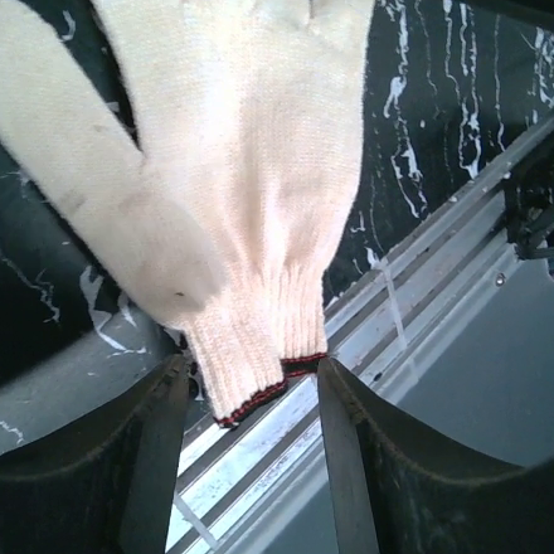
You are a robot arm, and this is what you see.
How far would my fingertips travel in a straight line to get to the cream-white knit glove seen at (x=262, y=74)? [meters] approx. 0.106 metres
